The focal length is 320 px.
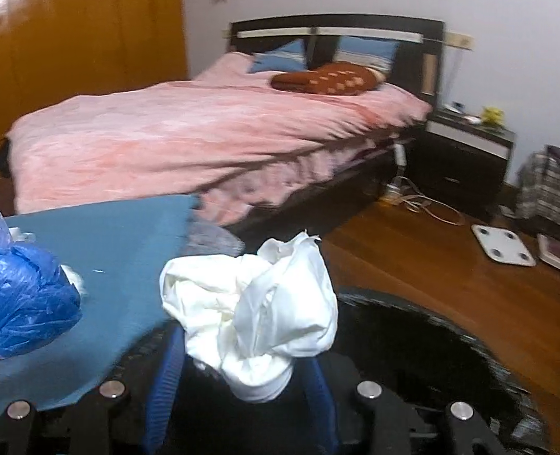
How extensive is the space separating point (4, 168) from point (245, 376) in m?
2.02

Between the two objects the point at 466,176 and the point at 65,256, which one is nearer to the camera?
the point at 65,256

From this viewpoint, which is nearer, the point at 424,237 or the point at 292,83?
the point at 424,237

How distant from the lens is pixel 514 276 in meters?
1.09

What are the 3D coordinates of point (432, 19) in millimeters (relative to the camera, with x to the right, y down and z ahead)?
(972, -1277, 1497)

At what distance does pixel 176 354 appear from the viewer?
0.298ft

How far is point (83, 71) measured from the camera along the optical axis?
2.42 meters

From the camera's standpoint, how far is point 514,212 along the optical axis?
1509 millimetres

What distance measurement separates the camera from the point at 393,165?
1.53 meters

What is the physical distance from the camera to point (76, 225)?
428 mm

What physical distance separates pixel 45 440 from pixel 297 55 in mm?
2451

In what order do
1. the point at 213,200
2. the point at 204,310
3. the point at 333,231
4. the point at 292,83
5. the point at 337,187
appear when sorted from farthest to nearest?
the point at 292,83
the point at 333,231
the point at 337,187
the point at 213,200
the point at 204,310

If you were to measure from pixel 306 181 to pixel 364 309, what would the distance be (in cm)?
85.4

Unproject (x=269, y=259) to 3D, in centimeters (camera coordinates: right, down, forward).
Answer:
(-0.4, 1.2, 12.1)

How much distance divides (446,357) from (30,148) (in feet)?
3.25

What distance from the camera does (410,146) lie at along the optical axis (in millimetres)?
1593

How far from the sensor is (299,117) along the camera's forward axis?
1031mm

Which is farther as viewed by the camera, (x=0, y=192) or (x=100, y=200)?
(x=0, y=192)

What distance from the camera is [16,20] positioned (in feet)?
5.46

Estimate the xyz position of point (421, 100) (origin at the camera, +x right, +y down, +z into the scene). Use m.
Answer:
(0.864, -0.765, 1.699)

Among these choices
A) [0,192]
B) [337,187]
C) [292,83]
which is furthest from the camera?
[0,192]

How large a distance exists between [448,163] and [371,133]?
0.55 metres

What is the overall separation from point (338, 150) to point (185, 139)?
2.039ft
